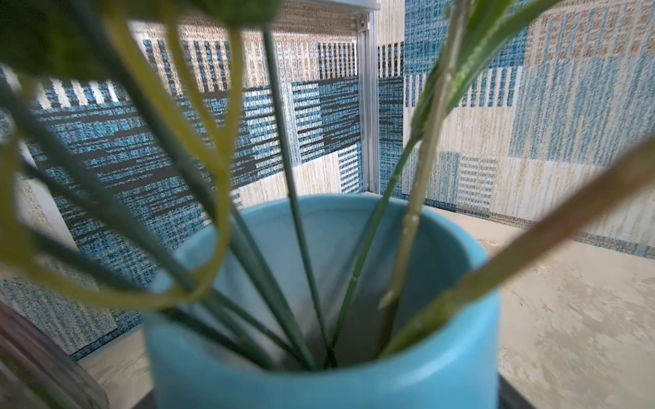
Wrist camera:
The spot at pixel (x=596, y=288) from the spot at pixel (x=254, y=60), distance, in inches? 22.0
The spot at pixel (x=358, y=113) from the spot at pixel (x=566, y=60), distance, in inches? 14.9
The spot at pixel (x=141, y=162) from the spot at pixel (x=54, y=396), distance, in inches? 9.6
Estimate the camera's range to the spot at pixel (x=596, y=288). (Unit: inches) 13.0
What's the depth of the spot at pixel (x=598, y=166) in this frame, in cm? 41.8
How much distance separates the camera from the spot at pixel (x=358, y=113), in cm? 65.0
